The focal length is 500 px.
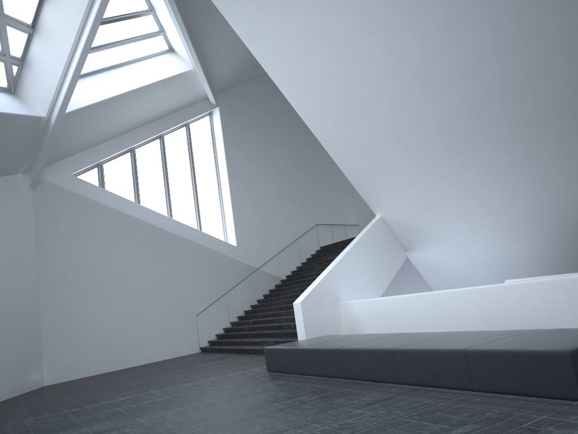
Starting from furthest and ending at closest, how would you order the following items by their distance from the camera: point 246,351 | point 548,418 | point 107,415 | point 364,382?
1. point 246,351
2. point 107,415
3. point 364,382
4. point 548,418

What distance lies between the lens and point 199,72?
17609 mm

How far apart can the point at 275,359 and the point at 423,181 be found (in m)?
7.09

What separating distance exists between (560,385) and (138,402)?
6724 millimetres

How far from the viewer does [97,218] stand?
15.8 m

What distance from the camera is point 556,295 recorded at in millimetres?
8373

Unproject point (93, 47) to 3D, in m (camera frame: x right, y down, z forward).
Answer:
(-5.63, -4.88, 14.46)

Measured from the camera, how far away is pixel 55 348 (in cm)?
1407

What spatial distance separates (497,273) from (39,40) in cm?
1453

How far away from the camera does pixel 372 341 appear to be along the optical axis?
7523 mm

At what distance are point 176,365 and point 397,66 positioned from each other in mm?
9801

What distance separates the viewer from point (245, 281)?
19.8 m

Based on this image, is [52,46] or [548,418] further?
[52,46]

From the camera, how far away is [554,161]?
33.4 ft

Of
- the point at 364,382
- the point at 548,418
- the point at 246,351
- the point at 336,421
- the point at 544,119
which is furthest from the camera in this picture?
the point at 246,351

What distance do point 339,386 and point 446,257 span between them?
1077 cm

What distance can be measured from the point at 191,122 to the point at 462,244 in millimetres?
11424

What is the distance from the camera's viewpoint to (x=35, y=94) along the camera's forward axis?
13.0m

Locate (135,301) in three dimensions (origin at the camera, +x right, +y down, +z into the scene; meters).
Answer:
(-4.95, 2.73, 16.17)

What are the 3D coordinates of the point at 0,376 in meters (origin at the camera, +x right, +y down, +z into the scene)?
(-6.78, 3.74, 11.76)

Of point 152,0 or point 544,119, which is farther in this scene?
point 152,0

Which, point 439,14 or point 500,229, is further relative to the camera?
point 500,229

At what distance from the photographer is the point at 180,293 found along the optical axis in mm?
17480
